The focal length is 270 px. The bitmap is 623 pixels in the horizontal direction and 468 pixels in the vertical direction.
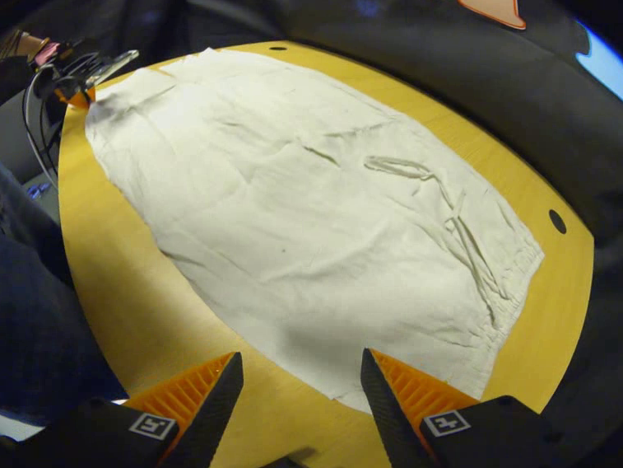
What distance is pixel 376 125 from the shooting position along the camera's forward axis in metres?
0.363

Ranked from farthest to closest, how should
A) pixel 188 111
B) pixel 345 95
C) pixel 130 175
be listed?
pixel 345 95 → pixel 188 111 → pixel 130 175

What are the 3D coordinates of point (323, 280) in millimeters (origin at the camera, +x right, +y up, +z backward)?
(10, -43, -213)

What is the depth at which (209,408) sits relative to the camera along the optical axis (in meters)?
0.078

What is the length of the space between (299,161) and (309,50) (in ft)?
1.902

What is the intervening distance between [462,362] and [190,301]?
0.796ft

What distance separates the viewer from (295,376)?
0.169 metres

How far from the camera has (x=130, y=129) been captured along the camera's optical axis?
1.024 feet

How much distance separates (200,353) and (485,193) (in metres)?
0.407

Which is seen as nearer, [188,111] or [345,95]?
[188,111]

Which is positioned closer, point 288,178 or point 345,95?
point 288,178

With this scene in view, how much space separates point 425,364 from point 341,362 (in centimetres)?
7.2

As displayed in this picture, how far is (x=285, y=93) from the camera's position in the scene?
0.389 metres

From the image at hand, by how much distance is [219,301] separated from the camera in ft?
0.638

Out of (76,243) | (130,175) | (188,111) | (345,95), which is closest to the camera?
(76,243)

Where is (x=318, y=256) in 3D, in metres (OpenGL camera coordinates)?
(0.006, -0.022, -0.225)

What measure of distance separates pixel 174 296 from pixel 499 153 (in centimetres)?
58.4

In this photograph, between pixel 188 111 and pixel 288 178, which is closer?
pixel 288 178

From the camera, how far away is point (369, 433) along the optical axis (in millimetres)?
146

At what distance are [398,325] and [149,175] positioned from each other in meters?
0.313

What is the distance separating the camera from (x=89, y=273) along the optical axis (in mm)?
190

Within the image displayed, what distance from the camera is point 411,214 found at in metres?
0.265

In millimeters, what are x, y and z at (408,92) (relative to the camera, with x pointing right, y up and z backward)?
(214, 353, -477)
